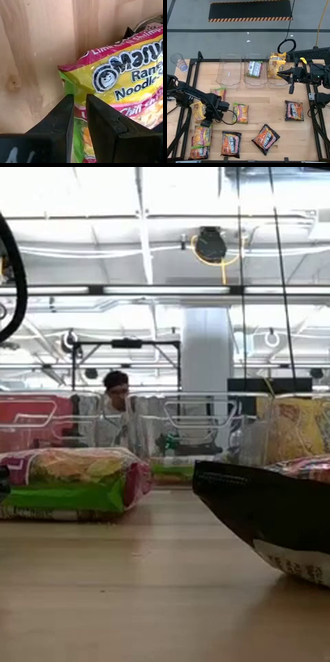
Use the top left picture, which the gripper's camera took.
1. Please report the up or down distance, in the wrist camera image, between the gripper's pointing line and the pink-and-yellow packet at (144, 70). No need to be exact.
In the wrist camera image, the vertical offset of the pink-and-yellow packet at (144, 70) from the gripper's pointing line is 19 mm up.
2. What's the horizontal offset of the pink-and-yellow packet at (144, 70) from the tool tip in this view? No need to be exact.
For the fingers to line up with the pink-and-yellow packet at (144, 70), the hand should shift 48 mm to the right.
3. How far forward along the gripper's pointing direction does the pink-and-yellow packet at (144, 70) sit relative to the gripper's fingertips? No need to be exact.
The pink-and-yellow packet at (144, 70) lies ahead of the gripper tips, along the gripper axis, by 17 mm.
